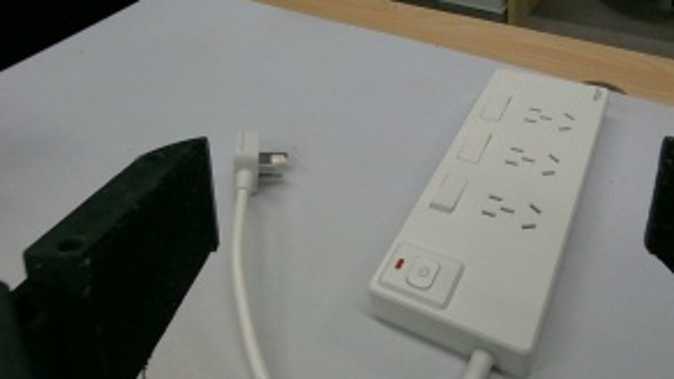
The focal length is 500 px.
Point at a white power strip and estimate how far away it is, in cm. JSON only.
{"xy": [462, 285], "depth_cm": 25.3}
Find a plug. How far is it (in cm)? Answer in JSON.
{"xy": [257, 165], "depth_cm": 33.6}
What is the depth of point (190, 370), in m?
0.259
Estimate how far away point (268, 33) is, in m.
0.537
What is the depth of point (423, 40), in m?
0.528
